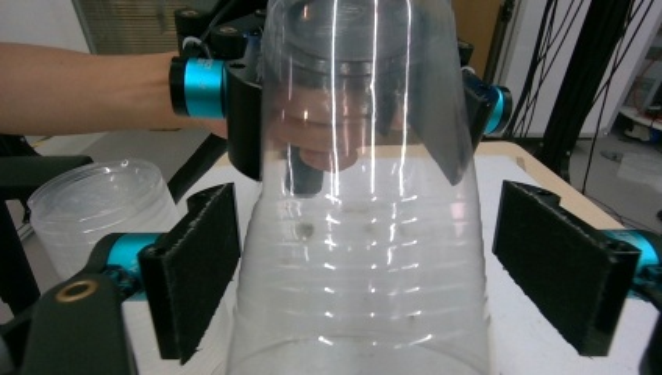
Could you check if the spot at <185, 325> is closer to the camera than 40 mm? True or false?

False

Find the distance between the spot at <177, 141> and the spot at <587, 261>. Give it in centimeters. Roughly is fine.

About 258 cm

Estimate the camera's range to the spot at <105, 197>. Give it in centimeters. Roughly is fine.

About 14 cm

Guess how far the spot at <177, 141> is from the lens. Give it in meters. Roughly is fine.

About 2.37 m

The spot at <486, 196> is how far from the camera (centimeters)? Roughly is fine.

About 46 cm

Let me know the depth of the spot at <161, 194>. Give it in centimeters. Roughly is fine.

About 15 cm

